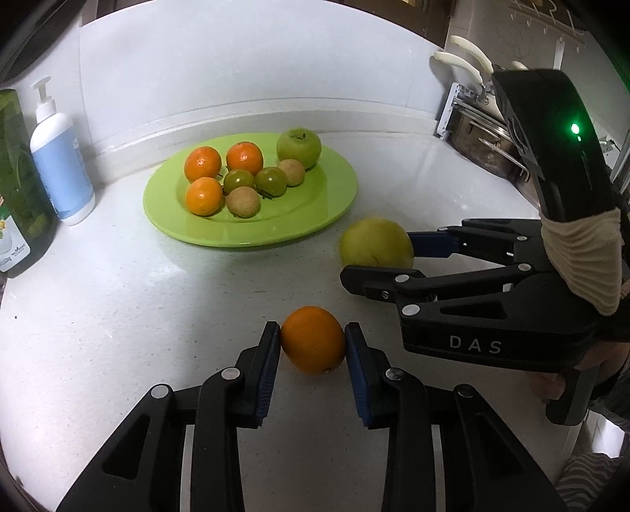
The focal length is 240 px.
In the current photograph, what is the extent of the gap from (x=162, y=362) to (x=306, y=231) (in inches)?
5.25

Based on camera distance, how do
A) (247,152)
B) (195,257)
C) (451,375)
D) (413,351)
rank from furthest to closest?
(247,152) > (195,257) > (451,375) > (413,351)

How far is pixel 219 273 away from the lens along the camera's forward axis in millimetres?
165

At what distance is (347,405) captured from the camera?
11.8 cm

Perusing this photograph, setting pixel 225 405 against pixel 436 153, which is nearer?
pixel 225 405

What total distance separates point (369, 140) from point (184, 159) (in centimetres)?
30.7

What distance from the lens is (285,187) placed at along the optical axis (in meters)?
0.217

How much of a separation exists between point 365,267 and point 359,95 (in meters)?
0.393

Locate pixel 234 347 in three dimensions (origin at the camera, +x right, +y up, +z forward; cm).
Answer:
(-4.6, -4.7, 13.3)

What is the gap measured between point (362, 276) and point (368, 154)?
273 mm

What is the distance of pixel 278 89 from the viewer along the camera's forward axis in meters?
0.292

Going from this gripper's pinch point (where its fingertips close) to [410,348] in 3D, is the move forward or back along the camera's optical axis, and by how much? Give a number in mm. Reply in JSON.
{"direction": "back", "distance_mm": 44}

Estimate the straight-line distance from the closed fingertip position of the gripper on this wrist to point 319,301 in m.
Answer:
0.032

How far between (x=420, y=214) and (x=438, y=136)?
44.8 centimetres

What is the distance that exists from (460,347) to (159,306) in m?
0.173

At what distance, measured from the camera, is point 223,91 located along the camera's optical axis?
0.830 ft

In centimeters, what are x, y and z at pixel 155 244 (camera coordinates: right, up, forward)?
(-13.4, 2.0, 17.5)

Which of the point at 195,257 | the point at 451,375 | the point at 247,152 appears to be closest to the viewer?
the point at 451,375

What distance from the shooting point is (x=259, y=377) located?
76 millimetres

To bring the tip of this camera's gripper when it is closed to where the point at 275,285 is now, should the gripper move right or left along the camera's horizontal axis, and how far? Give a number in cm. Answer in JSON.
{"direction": "left", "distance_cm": 2.5}

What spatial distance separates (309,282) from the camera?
169 mm

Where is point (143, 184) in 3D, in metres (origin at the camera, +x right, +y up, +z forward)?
(-0.208, 0.102, 0.232)

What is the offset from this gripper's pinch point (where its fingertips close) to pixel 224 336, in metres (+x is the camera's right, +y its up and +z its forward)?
(-0.053, -0.007, 0.005)

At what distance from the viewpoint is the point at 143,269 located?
0.516ft

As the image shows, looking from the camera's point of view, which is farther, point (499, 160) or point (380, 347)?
point (499, 160)

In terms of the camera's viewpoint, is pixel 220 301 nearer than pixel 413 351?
No

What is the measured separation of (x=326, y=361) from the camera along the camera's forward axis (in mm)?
104
